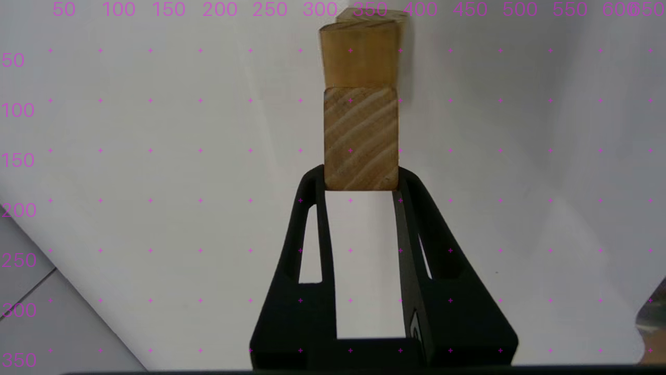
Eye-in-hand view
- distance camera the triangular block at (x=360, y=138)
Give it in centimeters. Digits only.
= 10.7
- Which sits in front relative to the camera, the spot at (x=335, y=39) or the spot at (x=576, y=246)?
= spot at (x=335, y=39)
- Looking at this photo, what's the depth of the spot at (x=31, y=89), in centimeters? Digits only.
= 23.2
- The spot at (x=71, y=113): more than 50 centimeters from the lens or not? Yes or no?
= no
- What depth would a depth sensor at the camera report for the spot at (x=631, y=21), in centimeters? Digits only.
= 14.4
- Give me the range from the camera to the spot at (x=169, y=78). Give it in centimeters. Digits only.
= 20.6
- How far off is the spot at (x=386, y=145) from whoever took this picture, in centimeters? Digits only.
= 10.7
